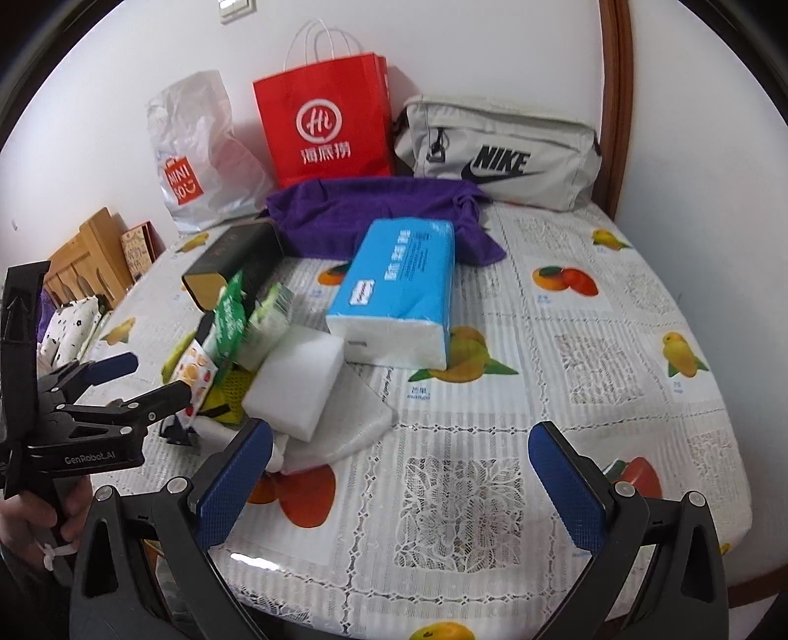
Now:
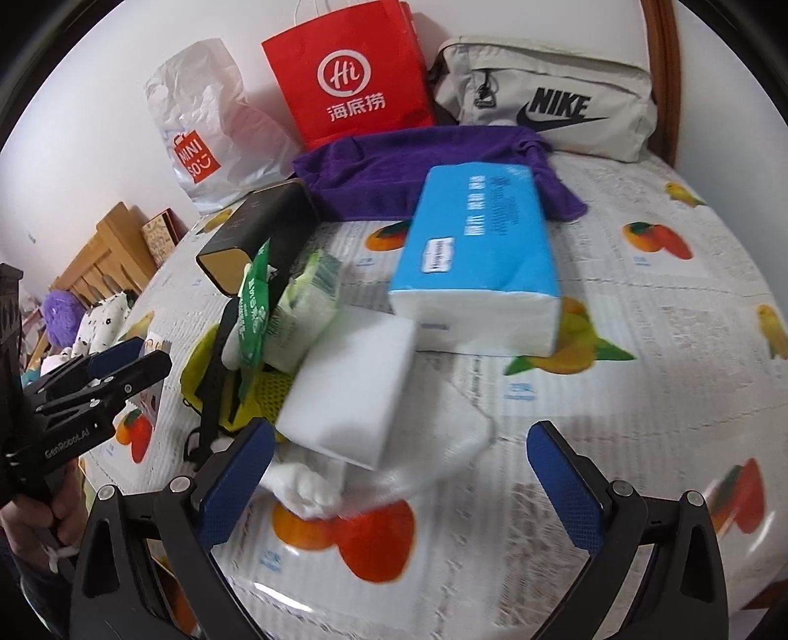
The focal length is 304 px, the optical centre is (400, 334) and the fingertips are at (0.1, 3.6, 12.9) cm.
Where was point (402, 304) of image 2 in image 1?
[335, 326]
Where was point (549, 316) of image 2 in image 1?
[438, 339]
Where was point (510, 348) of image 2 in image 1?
[414, 362]
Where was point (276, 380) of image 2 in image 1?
[237, 376]
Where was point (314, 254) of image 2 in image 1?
[275, 285]
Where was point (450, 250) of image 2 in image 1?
[370, 289]
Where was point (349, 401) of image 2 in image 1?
[293, 394]
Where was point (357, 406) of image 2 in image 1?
[299, 399]
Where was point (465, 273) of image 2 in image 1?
[377, 306]
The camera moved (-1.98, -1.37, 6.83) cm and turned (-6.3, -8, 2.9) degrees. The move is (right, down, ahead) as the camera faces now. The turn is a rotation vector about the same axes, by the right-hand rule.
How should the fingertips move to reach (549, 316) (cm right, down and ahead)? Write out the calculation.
In image 1: (438, 339)
Lens distortion: too large to triangulate
Estimated depth ≈ 13.9 cm
Right of the camera ≈ 7.5 cm
Down from the camera ≈ -0.9 cm
Offset = (right, down, depth) − fingertips = (7.5, -0.9, 13.9) − (0.1, 3.6, 12.9) = (7.4, -4.5, 1.0) cm
Is that point where the fingertips would close? no
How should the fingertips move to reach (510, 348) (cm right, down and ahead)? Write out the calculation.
In image 1: (414, 362)
Lens distortion: too large to triangulate
Estimated depth ≈ 16.8 cm
Right of the camera ≈ 6.4 cm
Down from the camera ≈ 0.8 cm
Offset = (right, down, depth) − fingertips = (6.4, 0.8, 16.8) − (0.1, 3.6, 12.9) = (6.3, -2.8, 3.9) cm
Is that point where the fingertips would close? no
